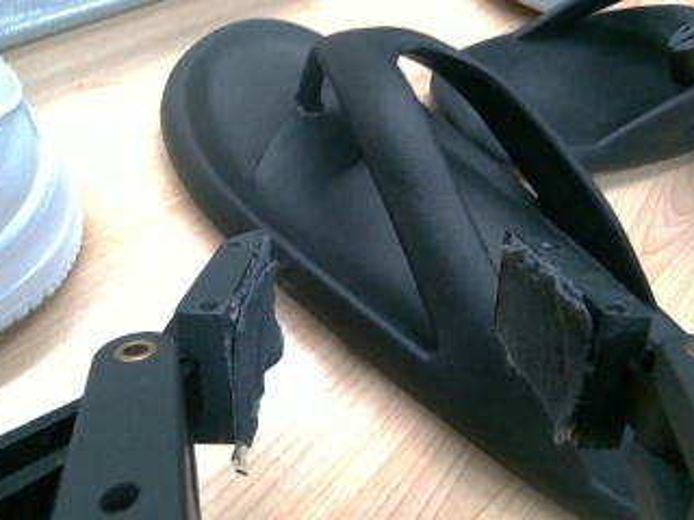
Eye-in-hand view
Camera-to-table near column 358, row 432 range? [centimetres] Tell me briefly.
Maybe 16.2cm.
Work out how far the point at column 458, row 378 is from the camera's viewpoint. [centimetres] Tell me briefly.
Roughly 14.9cm from the viewpoint.
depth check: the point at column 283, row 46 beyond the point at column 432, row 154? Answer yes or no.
yes
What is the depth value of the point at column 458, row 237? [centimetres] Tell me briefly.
About 14.7cm from the camera.
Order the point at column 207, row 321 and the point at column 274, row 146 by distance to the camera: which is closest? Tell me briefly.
the point at column 207, row 321
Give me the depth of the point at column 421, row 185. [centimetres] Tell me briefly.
It's roughly 15.0cm from the lens.
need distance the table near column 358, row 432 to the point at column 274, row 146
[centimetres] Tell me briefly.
I get 11.6cm.
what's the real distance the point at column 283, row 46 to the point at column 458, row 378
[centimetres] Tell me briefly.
Around 16.8cm, point to point.
